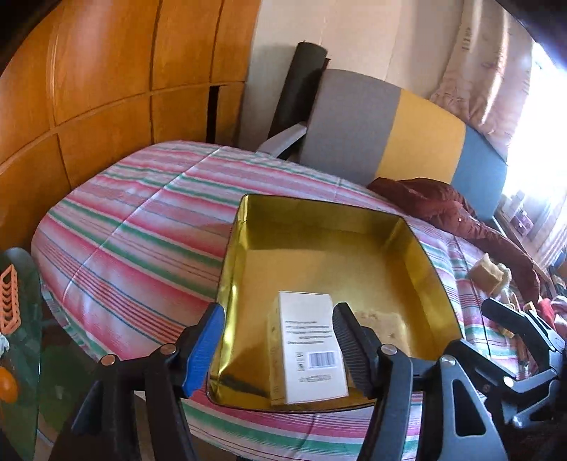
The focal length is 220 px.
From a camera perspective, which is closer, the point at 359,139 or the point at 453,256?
the point at 453,256

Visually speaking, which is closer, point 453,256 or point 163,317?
point 163,317

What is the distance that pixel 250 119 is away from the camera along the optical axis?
1.24 metres

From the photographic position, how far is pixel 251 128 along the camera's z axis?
1.27 metres

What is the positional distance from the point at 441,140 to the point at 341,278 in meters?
0.96

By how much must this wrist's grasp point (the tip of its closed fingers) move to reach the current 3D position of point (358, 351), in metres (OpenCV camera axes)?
(0.033, 0.008, -0.053)

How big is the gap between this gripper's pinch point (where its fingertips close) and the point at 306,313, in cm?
5.7

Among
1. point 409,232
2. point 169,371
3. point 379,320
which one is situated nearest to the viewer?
point 169,371

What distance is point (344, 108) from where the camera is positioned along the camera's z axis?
81.8 cm

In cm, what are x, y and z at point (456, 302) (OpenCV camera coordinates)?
(31.4, 9.7, 28.3)

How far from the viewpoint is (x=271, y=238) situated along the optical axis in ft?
1.07

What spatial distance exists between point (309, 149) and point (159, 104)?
0.70m

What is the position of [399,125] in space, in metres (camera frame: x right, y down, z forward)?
(0.545, -0.552, 0.765)

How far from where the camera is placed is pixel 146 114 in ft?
1.87

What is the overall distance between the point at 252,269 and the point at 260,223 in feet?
0.30

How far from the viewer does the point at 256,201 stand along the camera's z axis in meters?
0.32

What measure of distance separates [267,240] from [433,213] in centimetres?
39.5

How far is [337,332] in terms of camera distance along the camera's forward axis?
106 millimetres

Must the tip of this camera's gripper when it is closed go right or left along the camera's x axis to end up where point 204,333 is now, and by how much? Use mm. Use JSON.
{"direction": "left", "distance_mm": 32}

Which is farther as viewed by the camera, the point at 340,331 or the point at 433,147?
the point at 433,147

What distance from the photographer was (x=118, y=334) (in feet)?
0.59

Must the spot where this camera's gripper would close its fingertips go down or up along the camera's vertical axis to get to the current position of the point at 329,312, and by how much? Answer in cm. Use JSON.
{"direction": "down", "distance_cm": 2.2}

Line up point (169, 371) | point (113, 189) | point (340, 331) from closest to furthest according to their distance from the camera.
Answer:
point (169, 371)
point (340, 331)
point (113, 189)

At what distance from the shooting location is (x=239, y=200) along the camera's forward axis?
0.39 metres

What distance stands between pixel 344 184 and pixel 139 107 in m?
0.72

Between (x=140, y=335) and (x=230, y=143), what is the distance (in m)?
1.28

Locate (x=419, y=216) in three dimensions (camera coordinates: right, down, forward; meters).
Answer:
(0.331, -0.072, 0.432)
